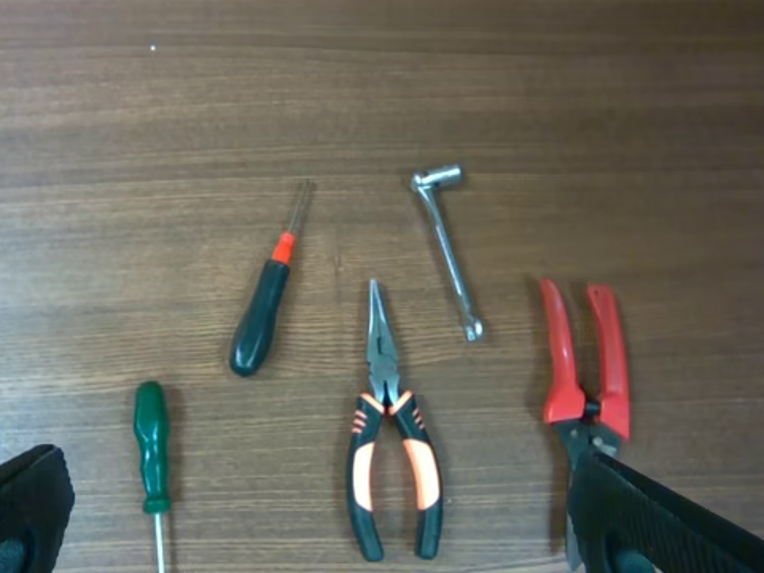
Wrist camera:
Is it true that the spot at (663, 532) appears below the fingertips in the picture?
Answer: Yes.
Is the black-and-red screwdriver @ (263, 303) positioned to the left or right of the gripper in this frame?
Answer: The side of the gripper that the black-and-red screwdriver @ (263, 303) is on is the left.
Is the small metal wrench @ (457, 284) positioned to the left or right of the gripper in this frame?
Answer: The side of the gripper that the small metal wrench @ (457, 284) is on is the right.
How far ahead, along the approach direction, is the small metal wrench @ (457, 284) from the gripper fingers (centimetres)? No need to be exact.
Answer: Depth-wise, along the approach, the small metal wrench @ (457, 284) lies in front of the fingers by 25 cm.
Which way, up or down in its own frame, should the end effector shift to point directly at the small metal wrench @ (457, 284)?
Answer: In the end effector's frame, the vertical direction toward the small metal wrench @ (457, 284) is down.
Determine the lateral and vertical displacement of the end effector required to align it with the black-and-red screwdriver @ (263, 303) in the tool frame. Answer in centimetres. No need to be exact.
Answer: The alignment correction needed for the black-and-red screwdriver @ (263, 303) in the end effector's frame is 4 cm left and 7 cm down.
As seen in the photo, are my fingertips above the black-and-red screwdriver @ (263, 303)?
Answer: No.
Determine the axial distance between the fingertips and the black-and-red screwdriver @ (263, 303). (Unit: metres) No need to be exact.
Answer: For the fingertips to be even with the black-and-red screwdriver @ (263, 303), the arm must advance 0.22 m.
